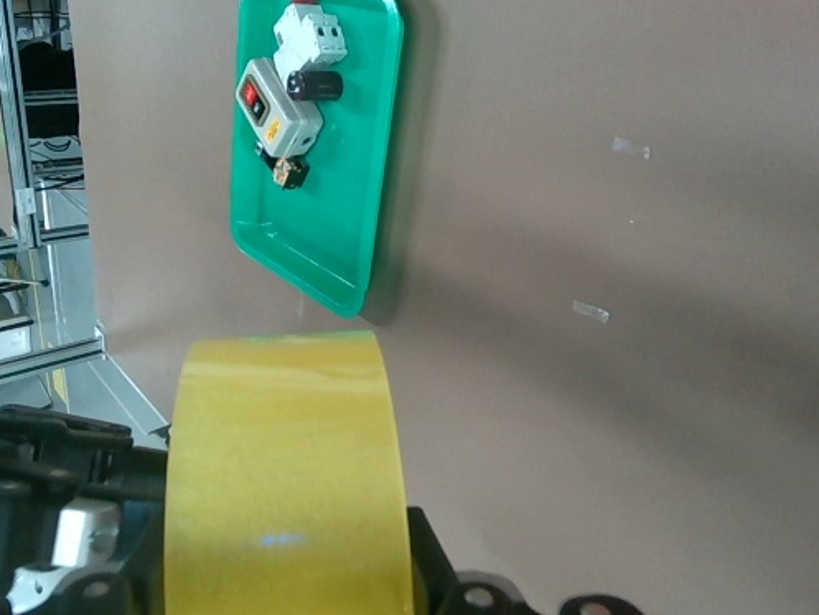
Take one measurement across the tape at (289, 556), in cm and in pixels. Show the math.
Real span ≈ 4.9 cm
Opposite edges: (165, 522), (404, 513)
Span in pixels = sqrt((404 - 165)^2 + (522 - 513)^2) = 239 px
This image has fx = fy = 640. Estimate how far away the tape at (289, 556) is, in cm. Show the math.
Distance from the camera = focal length * real span / span in pixels = 640 * 4.9 / 239 = 13.1 cm
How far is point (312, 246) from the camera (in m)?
0.766
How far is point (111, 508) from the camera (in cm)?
19.2
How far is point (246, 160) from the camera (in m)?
0.801
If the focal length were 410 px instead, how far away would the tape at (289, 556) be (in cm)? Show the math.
Distance from the camera = focal length * real span / span in pixels = 410 * 4.9 / 239 = 8.4 cm
